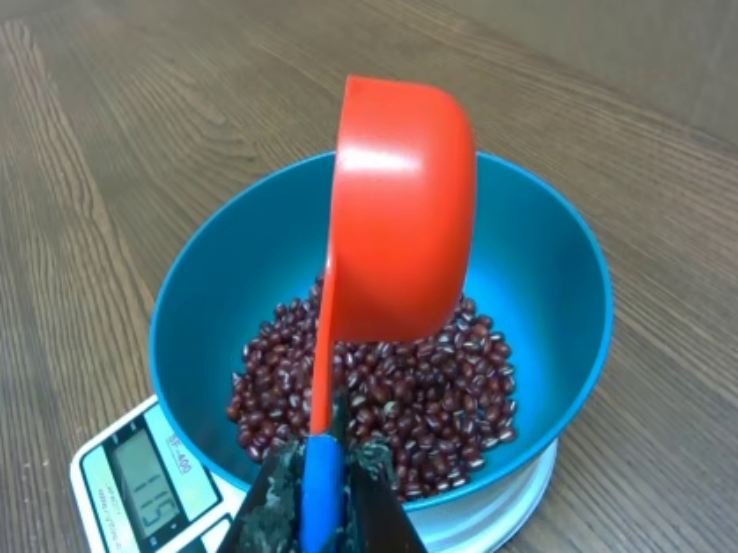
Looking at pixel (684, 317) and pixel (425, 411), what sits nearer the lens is pixel (425, 411).
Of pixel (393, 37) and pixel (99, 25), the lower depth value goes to pixel (393, 37).
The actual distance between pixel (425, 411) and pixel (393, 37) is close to 435 mm.
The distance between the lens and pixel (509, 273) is 262 mm.
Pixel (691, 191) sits 367 mm from the camera.
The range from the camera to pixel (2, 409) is 326 mm.
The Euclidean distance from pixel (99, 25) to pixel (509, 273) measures 674 mm.
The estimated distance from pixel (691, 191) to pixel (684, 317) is 103 mm.
